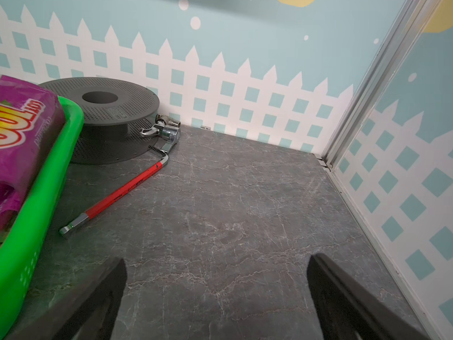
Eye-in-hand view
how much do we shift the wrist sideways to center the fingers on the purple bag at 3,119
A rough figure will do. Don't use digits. left: sixteen centimetres
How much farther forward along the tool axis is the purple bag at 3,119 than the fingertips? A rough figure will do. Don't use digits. eight centimetres
